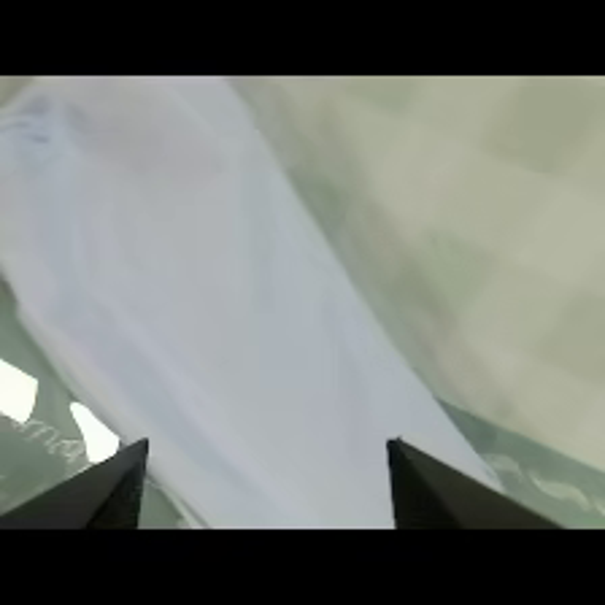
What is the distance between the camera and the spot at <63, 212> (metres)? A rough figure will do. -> About 0.38 metres.
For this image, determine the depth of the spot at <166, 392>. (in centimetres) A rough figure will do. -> It's roughly 38 centimetres from the lens.
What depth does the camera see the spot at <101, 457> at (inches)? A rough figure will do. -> The spot at <101, 457> sits about 17 inches away.
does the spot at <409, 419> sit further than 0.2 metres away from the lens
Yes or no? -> Yes
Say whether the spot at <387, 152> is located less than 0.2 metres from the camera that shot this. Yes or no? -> No
